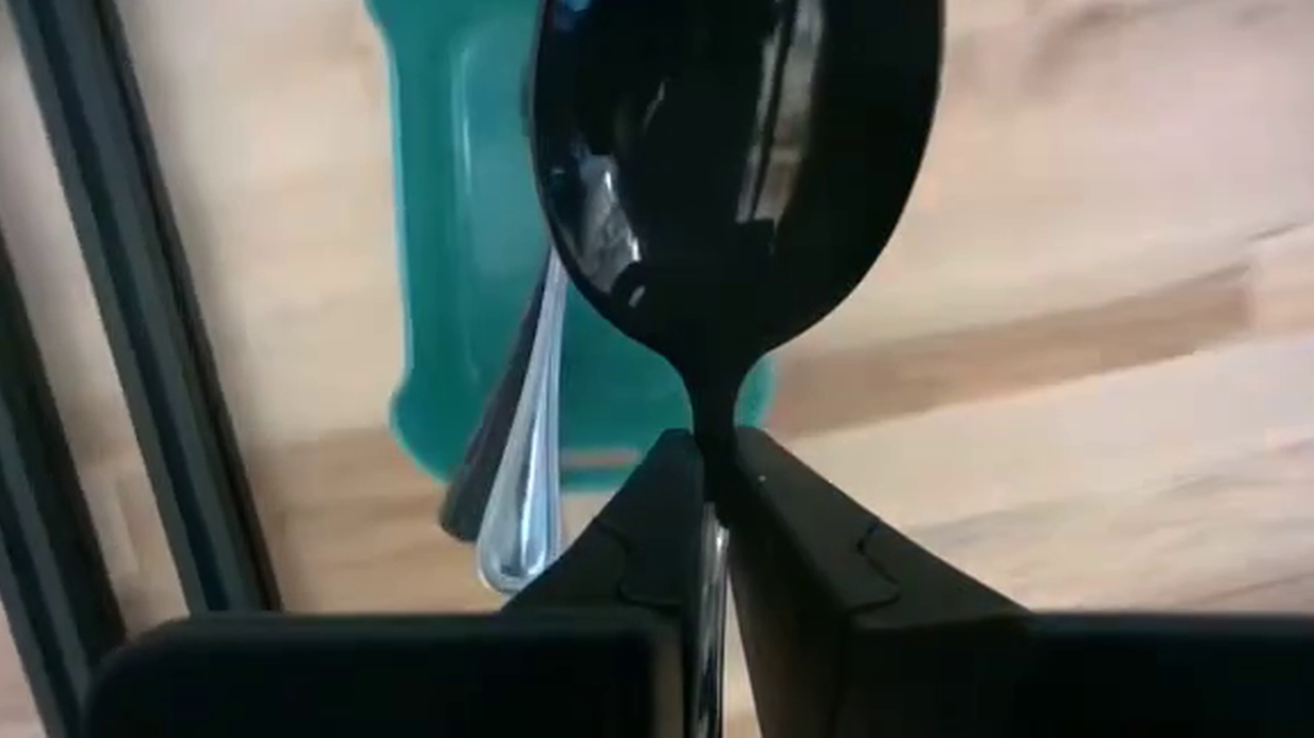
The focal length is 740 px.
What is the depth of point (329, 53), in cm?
24.2
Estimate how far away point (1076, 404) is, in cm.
27.8
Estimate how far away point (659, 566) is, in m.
0.065
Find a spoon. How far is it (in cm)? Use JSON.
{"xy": [741, 33], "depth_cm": 8.5}
